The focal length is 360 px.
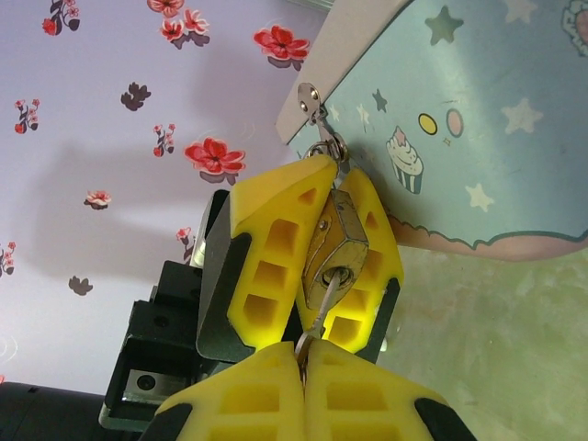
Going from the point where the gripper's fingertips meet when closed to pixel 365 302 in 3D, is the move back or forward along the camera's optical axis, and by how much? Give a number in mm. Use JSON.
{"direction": "forward", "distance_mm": 28}

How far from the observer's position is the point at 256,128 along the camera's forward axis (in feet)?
2.38

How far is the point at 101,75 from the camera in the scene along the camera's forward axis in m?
0.68

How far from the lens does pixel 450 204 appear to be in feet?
0.31

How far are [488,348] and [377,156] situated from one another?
0.16m

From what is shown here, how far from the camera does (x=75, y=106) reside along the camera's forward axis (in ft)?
2.19

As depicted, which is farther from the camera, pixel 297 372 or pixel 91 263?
pixel 91 263

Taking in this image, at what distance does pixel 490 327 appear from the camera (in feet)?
0.68

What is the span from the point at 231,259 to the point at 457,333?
0.629ft

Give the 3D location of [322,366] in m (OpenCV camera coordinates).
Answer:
(0.006, 0.031, 0.077)

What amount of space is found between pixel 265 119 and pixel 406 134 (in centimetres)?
66.6

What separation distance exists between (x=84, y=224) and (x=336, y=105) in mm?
673

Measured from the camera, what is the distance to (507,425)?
0.18 metres

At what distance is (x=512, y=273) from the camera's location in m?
0.20

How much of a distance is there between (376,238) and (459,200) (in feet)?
0.11

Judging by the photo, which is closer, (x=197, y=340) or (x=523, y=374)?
(x=197, y=340)

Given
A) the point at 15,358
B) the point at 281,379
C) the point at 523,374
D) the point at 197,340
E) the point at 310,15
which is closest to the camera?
the point at 281,379

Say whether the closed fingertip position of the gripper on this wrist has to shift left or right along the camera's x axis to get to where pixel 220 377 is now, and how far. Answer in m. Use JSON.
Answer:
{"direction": "left", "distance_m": 0.017}

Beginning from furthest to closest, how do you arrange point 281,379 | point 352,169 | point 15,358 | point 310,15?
point 310,15, point 15,358, point 352,169, point 281,379

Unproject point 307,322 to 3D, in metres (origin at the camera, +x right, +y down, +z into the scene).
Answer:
(0.004, 0.034, 0.120)

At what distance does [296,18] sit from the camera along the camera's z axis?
2.453 feet

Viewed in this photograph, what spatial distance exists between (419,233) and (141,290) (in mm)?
661

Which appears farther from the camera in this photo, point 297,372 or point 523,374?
point 523,374

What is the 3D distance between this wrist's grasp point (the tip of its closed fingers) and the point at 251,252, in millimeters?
34

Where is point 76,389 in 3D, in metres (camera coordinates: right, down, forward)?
(-0.398, 0.304, 0.641)

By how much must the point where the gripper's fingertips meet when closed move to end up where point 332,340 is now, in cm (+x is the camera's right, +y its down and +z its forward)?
(1.0, 0.4, 2.7)

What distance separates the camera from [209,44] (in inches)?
28.14
